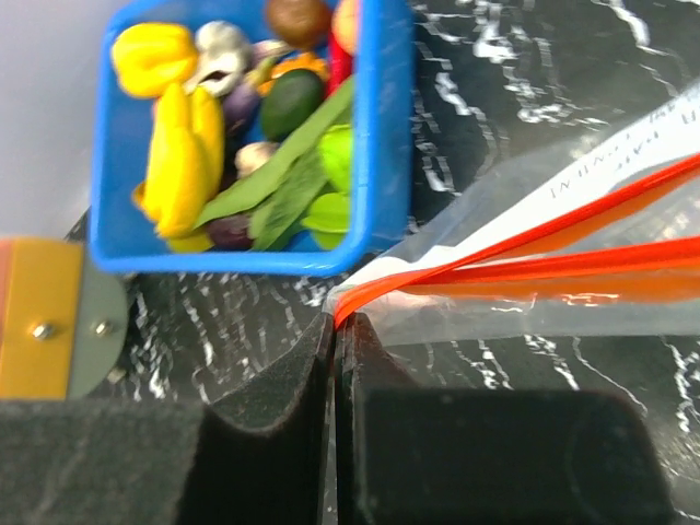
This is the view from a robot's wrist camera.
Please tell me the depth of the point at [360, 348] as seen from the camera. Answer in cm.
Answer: 10.8
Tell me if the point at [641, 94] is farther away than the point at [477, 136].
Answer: No.
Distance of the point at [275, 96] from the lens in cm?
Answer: 50.1
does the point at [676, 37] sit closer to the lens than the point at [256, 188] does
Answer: Yes.
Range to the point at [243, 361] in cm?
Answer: 58.0
